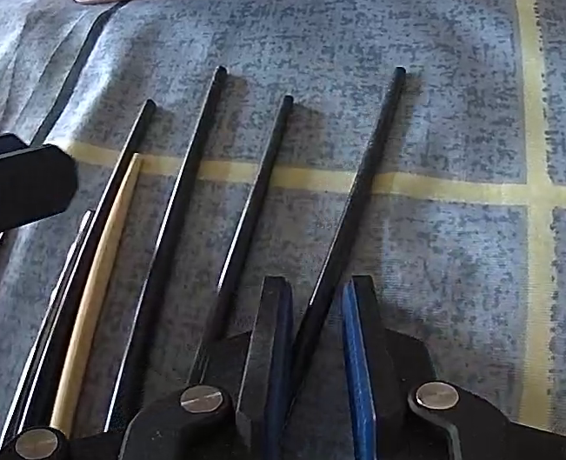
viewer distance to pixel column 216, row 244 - 5.7 in
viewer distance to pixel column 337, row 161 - 5.9 in
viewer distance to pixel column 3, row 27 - 8.8 in
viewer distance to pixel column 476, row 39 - 6.3 in
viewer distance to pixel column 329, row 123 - 6.2 in
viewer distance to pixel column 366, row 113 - 6.1 in
